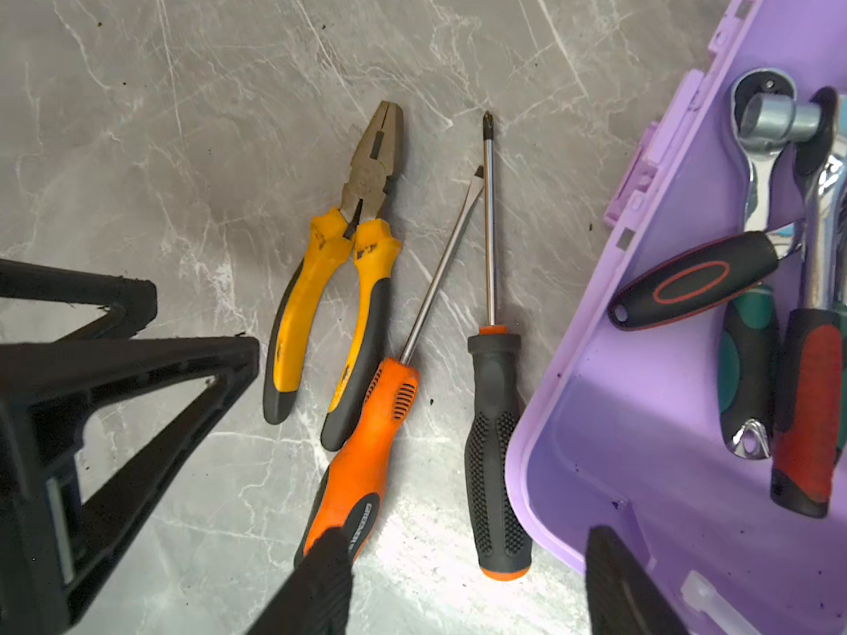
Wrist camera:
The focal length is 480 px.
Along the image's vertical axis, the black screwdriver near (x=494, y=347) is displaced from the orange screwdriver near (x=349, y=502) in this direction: up.
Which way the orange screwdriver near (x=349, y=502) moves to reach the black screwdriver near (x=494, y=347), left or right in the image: right.
